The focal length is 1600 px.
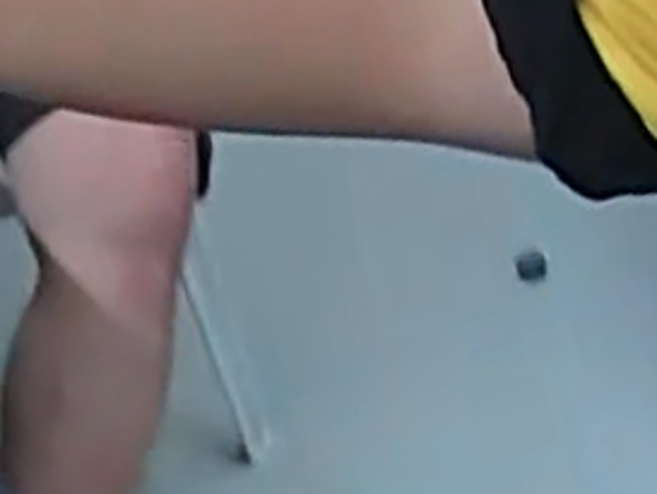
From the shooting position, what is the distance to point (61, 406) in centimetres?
131.8

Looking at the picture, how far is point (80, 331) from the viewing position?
131.0 centimetres

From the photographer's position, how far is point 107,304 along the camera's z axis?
4.302 feet

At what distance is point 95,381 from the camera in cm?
132.4

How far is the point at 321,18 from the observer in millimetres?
449

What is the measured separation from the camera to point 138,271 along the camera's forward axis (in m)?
1.312

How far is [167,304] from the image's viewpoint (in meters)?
1.336
